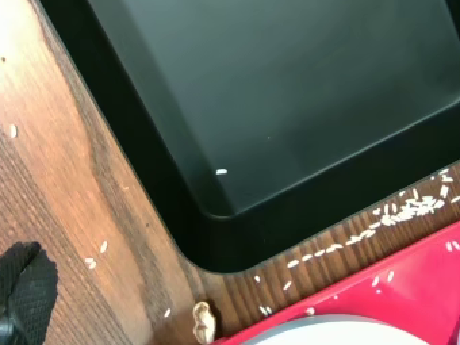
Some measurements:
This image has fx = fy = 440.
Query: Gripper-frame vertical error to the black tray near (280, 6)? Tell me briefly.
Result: Move 2.2 centimetres up.
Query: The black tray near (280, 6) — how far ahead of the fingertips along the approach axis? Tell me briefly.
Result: Close to 15.2 centimetres.
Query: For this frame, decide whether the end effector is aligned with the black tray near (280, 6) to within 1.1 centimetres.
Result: No.
